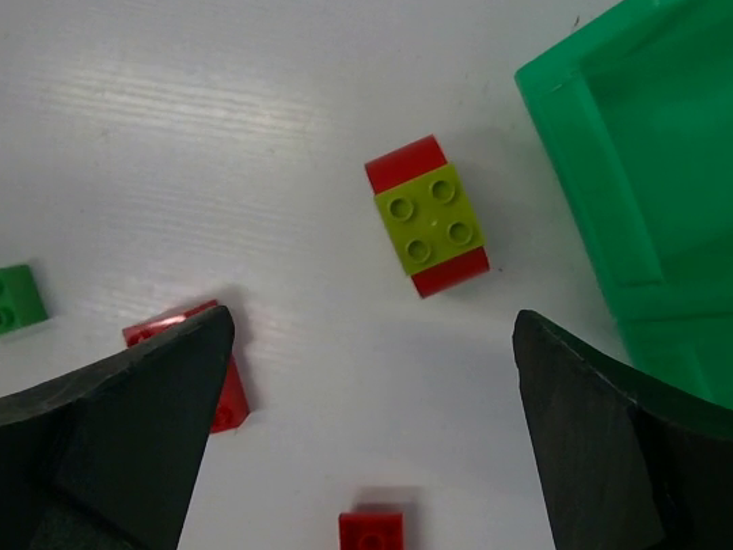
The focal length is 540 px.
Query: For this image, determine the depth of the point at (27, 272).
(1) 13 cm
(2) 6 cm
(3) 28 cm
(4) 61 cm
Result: (3)
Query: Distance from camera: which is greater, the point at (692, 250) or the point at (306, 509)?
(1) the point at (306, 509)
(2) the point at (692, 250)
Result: (1)
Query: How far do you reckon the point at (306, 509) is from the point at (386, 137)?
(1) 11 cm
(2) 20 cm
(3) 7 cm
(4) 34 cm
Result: (2)
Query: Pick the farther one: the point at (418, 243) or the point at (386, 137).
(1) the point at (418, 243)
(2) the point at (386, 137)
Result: (2)
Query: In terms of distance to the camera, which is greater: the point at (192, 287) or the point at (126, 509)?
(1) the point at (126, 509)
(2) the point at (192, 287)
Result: (2)
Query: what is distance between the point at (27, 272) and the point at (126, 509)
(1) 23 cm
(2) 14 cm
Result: (1)
